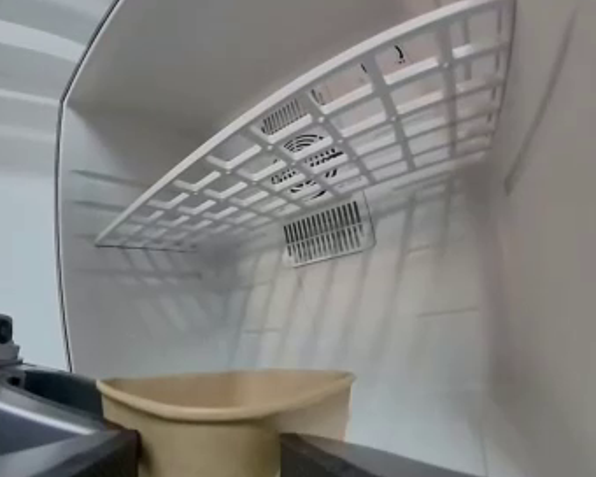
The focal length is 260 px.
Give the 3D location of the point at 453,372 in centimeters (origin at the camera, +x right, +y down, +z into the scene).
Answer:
(14.7, 10.9, 21.7)

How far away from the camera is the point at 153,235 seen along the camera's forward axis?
26.0cm

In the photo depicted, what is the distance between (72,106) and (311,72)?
0.322 m

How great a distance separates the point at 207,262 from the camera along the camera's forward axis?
371 millimetres

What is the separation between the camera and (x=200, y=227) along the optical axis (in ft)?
0.907

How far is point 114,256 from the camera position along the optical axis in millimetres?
250

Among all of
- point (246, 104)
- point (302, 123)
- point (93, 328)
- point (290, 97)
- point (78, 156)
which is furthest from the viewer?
point (246, 104)

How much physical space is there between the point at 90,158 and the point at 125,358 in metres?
0.245

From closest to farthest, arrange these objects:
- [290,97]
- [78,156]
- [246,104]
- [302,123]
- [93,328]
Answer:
[290,97], [302,123], [93,328], [78,156], [246,104]

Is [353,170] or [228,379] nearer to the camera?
[228,379]

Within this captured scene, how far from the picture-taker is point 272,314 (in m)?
0.315

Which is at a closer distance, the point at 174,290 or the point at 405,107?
the point at 405,107

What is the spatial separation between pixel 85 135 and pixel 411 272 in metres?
0.392

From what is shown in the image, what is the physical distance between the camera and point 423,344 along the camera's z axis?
0.772 feet

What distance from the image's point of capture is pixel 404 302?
252 millimetres

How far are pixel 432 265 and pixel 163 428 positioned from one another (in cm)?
24.8

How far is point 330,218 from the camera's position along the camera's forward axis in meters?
0.301

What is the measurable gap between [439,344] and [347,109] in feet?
0.669

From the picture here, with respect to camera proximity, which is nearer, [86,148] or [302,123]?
[302,123]

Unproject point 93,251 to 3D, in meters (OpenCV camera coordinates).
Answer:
(-0.214, 0.003, 0.231)

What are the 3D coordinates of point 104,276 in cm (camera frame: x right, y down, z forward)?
(-20.4, 3.1, 23.2)

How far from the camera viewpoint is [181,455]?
0.063 m

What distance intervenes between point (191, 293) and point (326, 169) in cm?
23.3
